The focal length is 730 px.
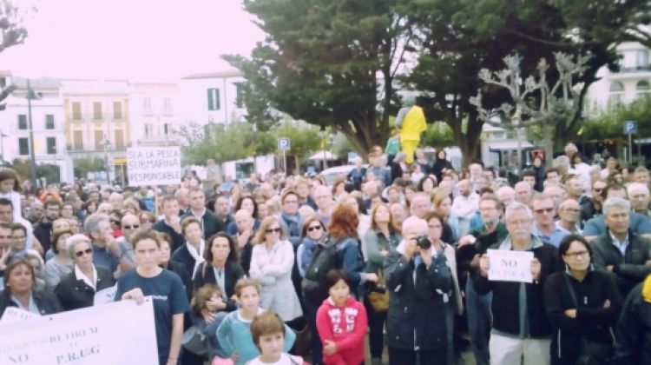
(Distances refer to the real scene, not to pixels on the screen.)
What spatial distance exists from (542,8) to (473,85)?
640 cm

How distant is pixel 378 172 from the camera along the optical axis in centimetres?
1453

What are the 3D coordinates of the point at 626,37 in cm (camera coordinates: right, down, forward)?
(778, -374, 1894)

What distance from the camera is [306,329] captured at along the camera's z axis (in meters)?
7.98

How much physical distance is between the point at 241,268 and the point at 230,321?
48.8 inches

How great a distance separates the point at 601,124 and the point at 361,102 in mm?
29921

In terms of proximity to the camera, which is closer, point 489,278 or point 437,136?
point 489,278

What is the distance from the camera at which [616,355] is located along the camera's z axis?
5.25m

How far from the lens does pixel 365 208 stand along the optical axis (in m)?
9.70

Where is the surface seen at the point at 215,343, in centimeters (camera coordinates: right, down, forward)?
(-95, 139, 631)

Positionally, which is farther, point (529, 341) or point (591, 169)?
point (591, 169)

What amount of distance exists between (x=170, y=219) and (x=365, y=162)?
22428 millimetres

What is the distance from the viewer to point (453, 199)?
11172 millimetres

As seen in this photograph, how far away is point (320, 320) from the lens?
660cm

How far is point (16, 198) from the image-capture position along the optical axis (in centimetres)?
928

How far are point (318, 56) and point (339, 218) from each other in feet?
70.7

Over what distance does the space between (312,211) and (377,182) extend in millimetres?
1831

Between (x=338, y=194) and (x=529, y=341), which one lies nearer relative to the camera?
(x=529, y=341)

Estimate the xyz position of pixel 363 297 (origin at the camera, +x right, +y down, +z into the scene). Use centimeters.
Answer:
(41, 123, 786)

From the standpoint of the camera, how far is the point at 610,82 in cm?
6800

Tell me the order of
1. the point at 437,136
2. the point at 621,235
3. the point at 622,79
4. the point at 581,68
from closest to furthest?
the point at 621,235, the point at 581,68, the point at 437,136, the point at 622,79

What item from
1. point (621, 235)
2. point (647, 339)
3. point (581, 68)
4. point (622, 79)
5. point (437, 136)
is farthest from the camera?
point (622, 79)

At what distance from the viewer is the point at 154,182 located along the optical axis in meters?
10.9
